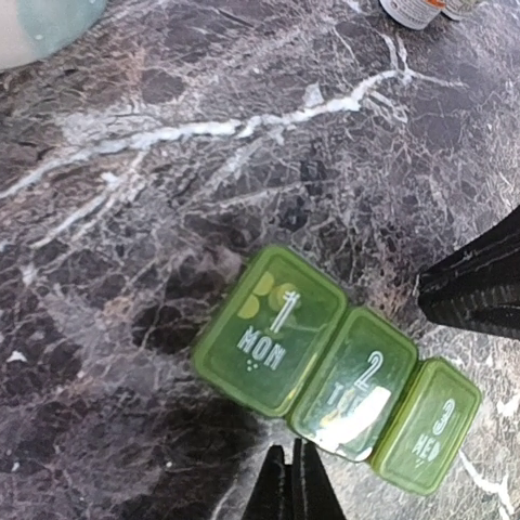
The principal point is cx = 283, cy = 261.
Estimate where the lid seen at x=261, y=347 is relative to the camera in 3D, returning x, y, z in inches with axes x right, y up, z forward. -0.2, -0.8, 3.5
